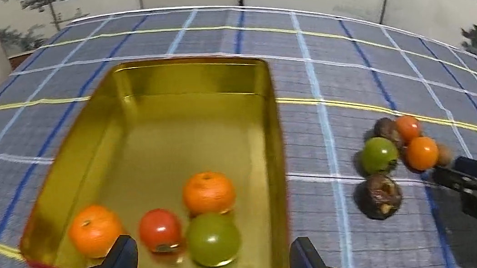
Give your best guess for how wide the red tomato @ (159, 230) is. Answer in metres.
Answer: 0.030 m
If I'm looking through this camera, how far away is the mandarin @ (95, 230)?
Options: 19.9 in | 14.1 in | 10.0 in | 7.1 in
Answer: 7.1 in
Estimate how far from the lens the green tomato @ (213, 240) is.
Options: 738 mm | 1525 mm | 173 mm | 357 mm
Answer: 173 mm
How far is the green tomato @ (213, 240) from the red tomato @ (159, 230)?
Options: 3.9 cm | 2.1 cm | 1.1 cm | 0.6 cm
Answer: 3.9 cm
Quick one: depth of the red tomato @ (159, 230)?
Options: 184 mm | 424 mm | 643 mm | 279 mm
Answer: 184 mm
